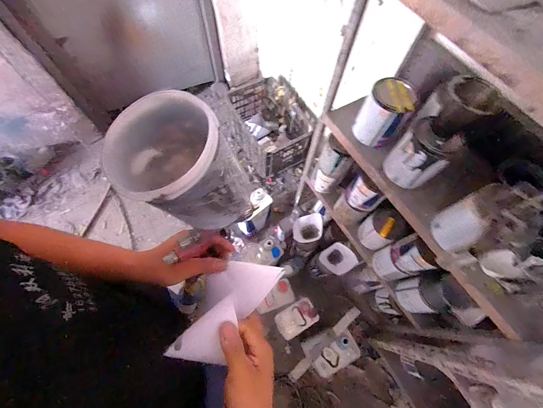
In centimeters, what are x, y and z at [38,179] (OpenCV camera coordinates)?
(-134.8, -14.0, 141.9)

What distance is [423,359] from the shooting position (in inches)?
29.75

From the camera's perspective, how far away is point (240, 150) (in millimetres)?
1585

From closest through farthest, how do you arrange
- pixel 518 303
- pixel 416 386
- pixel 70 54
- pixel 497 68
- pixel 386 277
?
1. pixel 497 68
2. pixel 518 303
3. pixel 386 277
4. pixel 416 386
5. pixel 70 54

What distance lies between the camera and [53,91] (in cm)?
122.5

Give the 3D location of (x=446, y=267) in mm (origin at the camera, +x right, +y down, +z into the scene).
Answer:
(333, 122, 468)

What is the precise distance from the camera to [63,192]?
1.45 meters

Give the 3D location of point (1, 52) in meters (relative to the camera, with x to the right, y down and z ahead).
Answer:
(-1.091, -0.613, 0.995)

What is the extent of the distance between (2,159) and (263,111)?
1512 mm

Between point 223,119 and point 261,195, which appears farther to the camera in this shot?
point 223,119

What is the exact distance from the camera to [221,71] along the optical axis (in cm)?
173.0

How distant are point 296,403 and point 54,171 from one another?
179.9 centimetres

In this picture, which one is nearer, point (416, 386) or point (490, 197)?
point (490, 197)

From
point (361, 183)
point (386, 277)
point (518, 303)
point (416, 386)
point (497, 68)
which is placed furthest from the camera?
point (416, 386)

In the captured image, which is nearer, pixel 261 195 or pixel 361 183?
pixel 361 183

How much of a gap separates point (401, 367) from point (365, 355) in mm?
154

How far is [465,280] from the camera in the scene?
548 mm

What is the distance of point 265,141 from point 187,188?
144.9cm

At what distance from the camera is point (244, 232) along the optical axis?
134.9cm

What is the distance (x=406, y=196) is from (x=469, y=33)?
35.6 centimetres

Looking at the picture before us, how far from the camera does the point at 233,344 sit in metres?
0.29

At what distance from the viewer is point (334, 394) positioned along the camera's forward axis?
1138mm

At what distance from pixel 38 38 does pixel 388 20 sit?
1436mm
